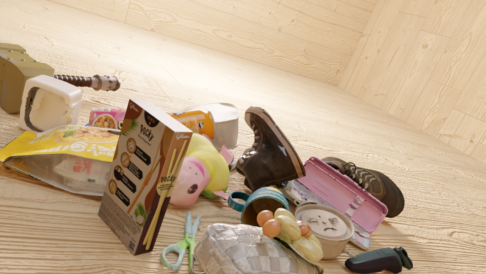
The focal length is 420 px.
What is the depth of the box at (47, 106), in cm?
79.2
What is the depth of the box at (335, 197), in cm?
88.8
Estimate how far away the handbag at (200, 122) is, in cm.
106.0
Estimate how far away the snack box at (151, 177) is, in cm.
57.6
